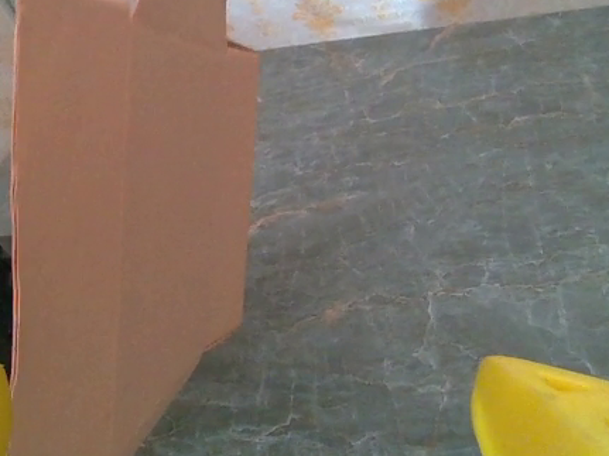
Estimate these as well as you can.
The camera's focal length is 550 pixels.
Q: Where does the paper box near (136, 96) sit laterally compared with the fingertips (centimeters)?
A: left: 3.2
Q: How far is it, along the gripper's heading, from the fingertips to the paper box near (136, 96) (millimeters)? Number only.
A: 97
